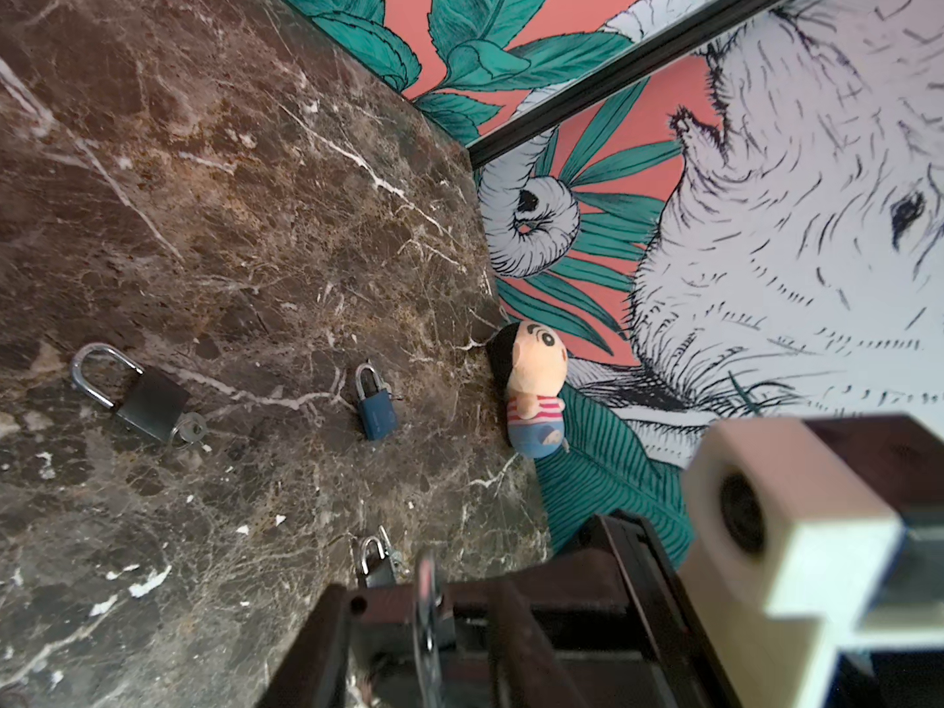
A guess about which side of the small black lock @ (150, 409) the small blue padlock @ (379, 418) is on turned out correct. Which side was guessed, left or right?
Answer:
right
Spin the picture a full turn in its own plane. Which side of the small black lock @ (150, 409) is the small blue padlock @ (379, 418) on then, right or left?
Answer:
right
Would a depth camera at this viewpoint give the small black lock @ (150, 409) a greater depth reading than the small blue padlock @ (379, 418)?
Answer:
no
